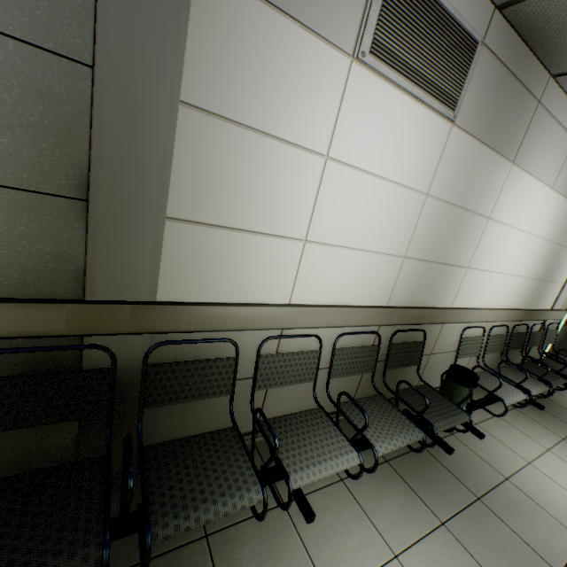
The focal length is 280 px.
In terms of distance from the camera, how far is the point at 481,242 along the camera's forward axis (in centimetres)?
279

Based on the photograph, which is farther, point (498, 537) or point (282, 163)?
point (498, 537)

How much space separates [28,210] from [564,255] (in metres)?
5.71

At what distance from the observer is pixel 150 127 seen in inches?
46.1

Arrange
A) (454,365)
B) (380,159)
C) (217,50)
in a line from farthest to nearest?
(454,365), (380,159), (217,50)

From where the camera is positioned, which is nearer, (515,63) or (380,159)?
(380,159)

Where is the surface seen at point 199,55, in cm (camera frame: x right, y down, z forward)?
(-35, -96, 119)

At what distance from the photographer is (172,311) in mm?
1480

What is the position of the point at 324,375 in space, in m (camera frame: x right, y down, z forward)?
(0.34, 0.76, 2.36)

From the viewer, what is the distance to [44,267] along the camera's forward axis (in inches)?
47.1

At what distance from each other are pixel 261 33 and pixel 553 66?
250cm

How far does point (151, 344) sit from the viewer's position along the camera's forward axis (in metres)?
1.51

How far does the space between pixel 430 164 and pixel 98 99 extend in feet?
6.69

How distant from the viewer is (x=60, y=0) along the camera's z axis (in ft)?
3.14

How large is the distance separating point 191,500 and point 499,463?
9.34ft

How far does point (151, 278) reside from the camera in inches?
54.6

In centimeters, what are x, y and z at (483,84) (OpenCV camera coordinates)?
(144, -143, 204)

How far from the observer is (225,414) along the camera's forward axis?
1.98m

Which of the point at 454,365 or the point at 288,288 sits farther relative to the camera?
the point at 454,365

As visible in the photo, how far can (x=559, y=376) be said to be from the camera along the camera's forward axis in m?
3.77

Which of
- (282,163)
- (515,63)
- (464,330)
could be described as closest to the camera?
(282,163)

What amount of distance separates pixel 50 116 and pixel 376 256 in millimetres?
1961

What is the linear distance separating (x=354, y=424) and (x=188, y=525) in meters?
1.18
